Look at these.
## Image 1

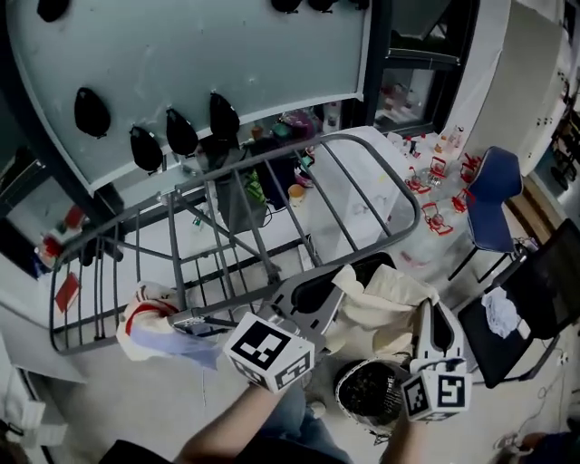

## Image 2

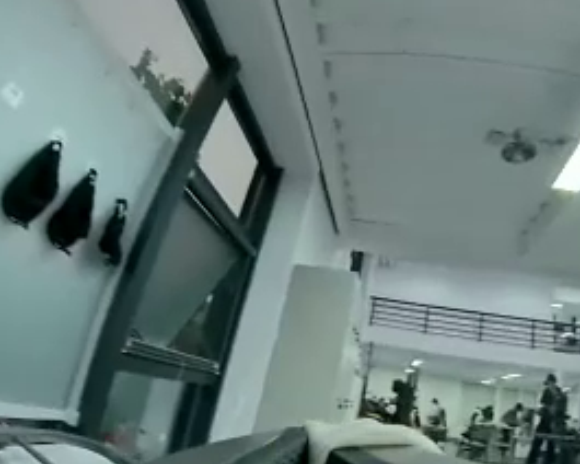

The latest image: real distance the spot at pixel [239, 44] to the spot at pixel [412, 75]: 1.01 m.
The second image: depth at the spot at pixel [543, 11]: 1.23 m.
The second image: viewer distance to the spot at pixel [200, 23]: 1.48 m.
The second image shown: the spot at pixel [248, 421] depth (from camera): 1.67 m.
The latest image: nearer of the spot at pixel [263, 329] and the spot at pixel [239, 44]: The spot at pixel [239, 44].
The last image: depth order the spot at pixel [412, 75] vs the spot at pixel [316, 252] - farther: The spot at pixel [316, 252].
